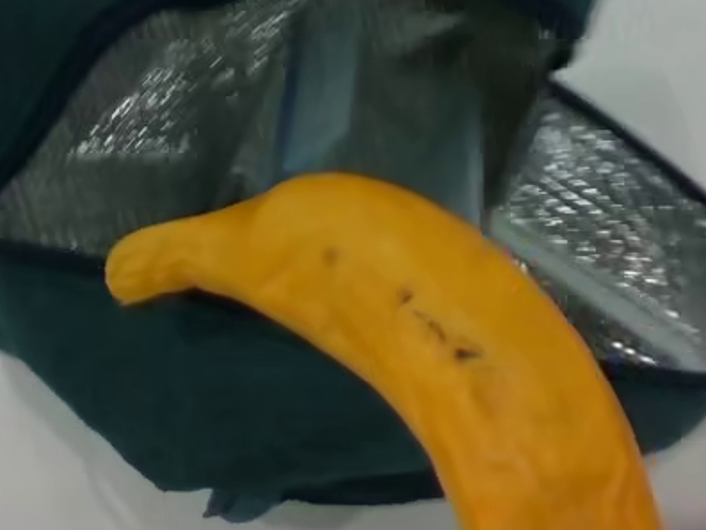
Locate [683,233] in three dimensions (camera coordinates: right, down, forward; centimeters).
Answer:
(10.1, -1.0, 33.5)

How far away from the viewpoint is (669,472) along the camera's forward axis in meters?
0.405

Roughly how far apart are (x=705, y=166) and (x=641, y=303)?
0.480 feet

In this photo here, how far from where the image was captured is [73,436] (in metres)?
0.386

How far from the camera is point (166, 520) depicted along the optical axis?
37.7 cm

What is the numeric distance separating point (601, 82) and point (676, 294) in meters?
0.169

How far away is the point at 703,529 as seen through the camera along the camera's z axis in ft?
1.304

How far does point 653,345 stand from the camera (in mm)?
342

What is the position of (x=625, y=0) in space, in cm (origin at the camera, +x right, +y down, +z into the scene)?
(12.6, -12.3, 50.5)

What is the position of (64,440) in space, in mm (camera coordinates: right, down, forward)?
(-103, 63, 385)

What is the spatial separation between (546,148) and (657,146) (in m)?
0.136

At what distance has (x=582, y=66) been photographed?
1.589 ft

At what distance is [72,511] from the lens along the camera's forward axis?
1.231 feet

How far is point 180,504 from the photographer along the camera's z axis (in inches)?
14.94

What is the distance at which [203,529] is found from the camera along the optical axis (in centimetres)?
37.7

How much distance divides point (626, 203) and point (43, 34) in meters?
0.193

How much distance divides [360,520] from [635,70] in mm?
240

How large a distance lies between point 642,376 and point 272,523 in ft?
0.505
